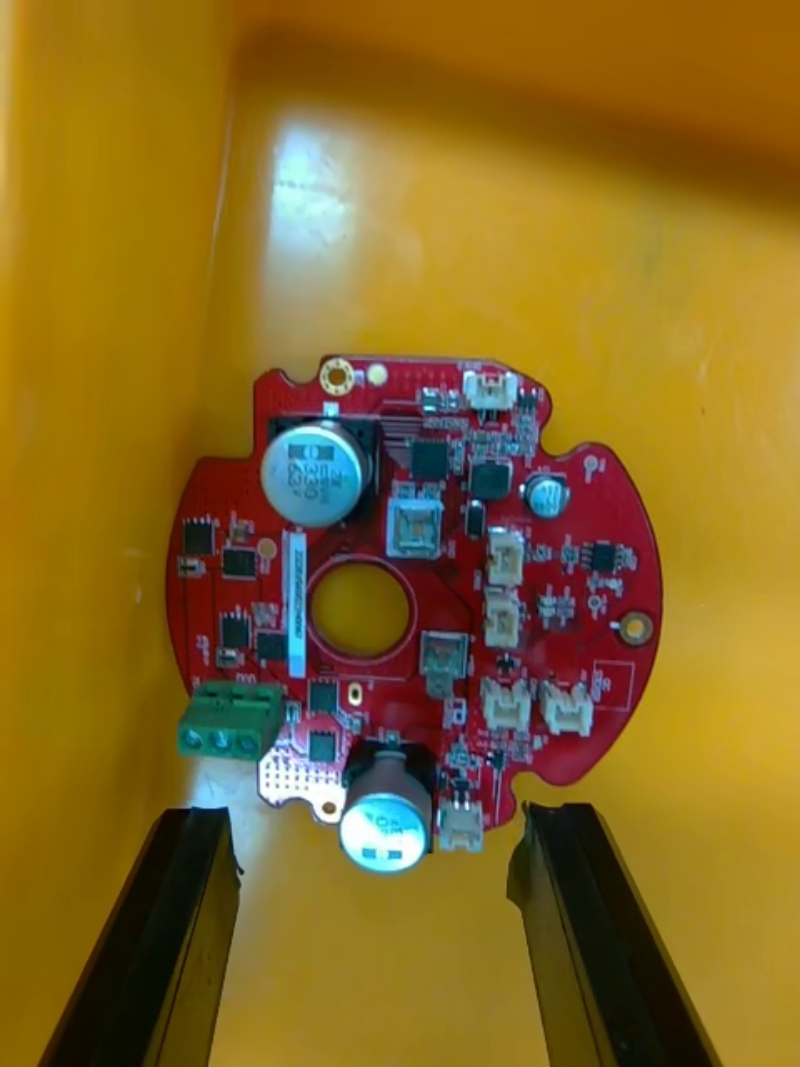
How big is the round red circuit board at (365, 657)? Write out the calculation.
Physical size ≈ 9.5 cm
Opposite edges: (265, 799), (549, 400)
Size in pixels = sqrt((549 - 265)^2 + (799 - 400)^2) = 490 px
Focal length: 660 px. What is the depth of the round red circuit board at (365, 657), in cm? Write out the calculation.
Distance = focal length * physical size / size in pixels = 660 * 9.5 / 490 = 12.8 cm
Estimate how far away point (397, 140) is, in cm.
11.2
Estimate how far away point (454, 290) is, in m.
0.118
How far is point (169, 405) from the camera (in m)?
0.104
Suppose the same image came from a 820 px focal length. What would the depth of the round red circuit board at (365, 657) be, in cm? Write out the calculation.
Distance = focal length * physical size / size in pixels = 820 * 9.5 / 490 = 15.9 cm
